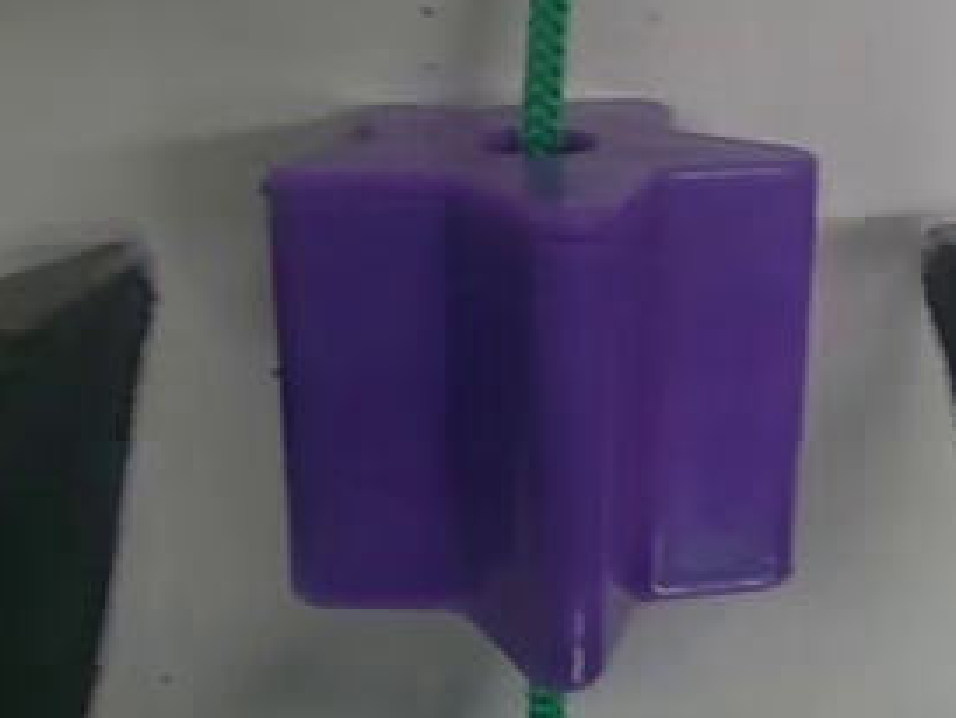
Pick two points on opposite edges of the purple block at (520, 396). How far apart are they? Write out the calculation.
True size ≈ 3.5 cm
Edge pixels: (285, 401), (804, 391)
Size in pixels = sqrt((804 - 285)^2 + (401 - 391)^2) = 519 px
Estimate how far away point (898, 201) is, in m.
0.108
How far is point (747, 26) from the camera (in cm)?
10.5
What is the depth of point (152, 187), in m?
0.106
